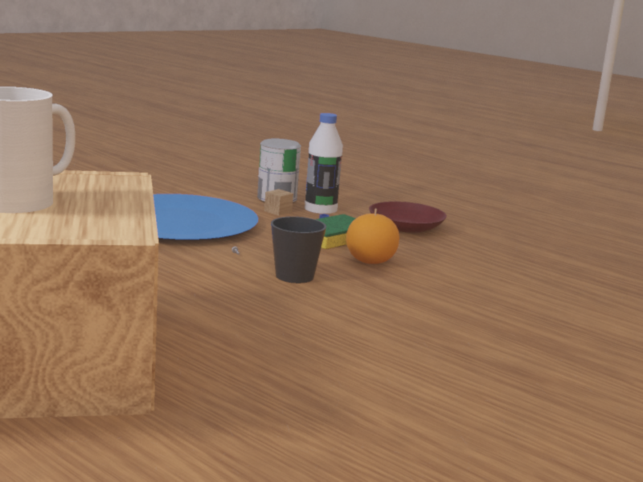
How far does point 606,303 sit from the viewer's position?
1.333 metres

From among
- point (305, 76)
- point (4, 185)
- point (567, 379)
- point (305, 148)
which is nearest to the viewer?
point (4, 185)

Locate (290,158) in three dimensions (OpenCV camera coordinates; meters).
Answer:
(-0.056, -0.149, 1.672)

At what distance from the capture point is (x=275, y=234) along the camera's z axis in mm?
1295

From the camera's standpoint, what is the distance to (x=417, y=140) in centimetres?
239.9

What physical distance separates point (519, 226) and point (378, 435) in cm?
86.0

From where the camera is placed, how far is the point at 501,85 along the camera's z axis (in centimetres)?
359.7

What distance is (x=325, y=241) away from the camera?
146.2 cm

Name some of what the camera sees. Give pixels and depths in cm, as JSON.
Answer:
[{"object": "block", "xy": [278, 202], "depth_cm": 162.5}, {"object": "can", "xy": [279, 167], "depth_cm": 167.0}]

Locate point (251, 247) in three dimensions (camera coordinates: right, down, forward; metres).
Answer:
(-0.110, 0.009, 1.451)

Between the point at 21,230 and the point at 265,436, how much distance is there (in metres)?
0.306

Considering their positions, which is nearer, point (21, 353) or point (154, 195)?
point (21, 353)

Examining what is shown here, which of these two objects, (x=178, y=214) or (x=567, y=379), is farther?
(x=178, y=214)

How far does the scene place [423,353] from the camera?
3.659 feet

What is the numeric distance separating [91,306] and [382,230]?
1.962 ft

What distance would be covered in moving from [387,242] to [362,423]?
0.484 meters

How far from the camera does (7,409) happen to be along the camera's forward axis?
890mm

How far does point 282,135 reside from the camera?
2319mm
